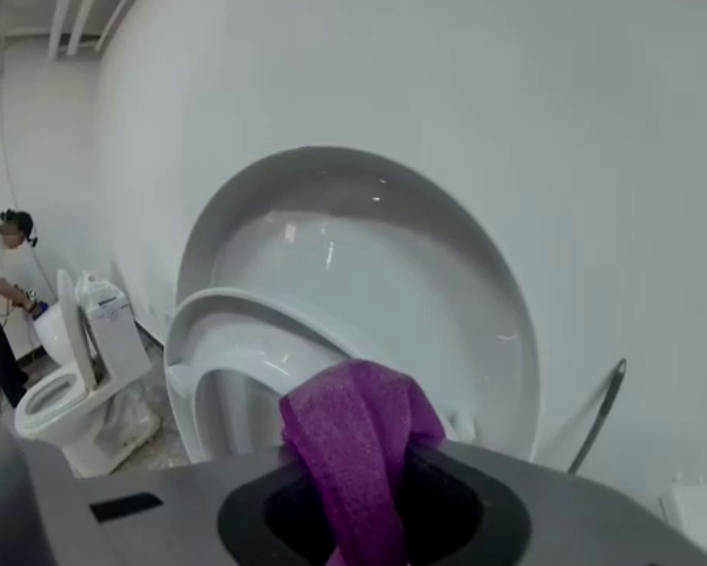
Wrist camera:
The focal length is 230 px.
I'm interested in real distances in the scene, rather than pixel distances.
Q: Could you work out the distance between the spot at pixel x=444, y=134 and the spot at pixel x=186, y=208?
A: Just about 91.4 cm.
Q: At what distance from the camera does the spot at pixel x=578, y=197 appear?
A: It's 31.0 cm away.
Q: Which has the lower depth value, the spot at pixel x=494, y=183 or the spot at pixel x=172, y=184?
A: It looks like the spot at pixel x=494, y=183 is nearer.
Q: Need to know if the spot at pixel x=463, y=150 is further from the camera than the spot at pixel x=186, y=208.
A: No.
